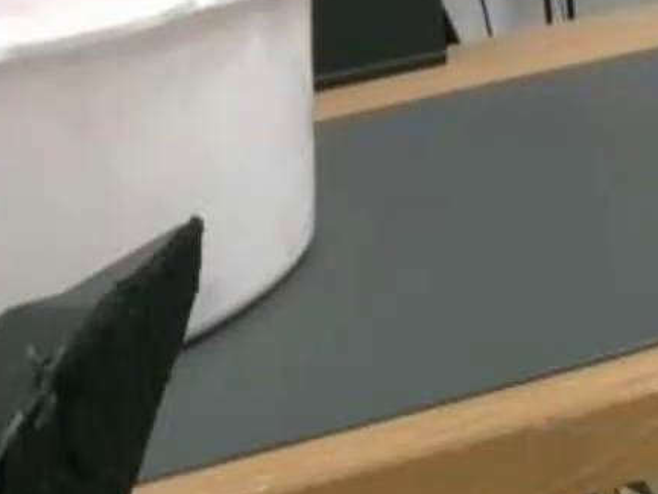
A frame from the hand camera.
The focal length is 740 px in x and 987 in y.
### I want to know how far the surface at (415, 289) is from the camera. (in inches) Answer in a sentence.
The z-distance from the camera to the surface at (415, 289) is 11.8 in.

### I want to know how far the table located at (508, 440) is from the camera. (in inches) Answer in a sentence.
The z-distance from the camera to the table located at (508, 440) is 8.6 in.

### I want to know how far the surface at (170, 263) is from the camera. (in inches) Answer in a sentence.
The z-distance from the camera to the surface at (170, 263) is 4.9 in.

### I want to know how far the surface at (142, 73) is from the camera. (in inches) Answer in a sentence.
The z-distance from the camera to the surface at (142, 73) is 10.1 in.

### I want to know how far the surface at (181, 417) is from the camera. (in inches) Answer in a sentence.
The z-distance from the camera to the surface at (181, 417) is 10.3 in.

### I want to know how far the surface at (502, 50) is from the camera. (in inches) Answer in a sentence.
The z-distance from the camera to the surface at (502, 50) is 28.5 in.

